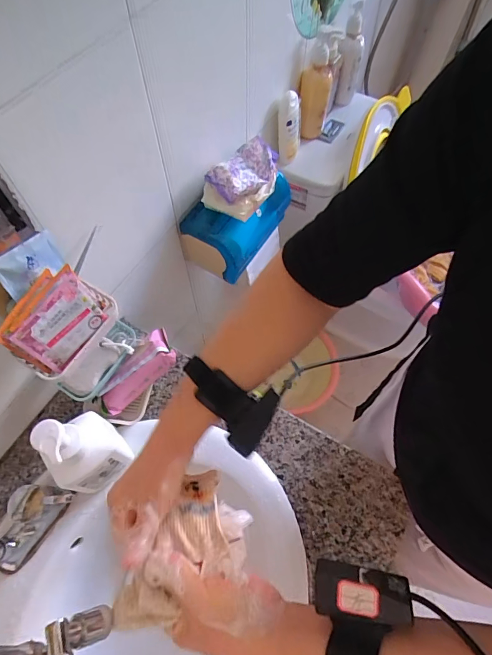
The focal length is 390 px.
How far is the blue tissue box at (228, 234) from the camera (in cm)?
81.2
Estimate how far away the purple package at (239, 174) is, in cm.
71.9
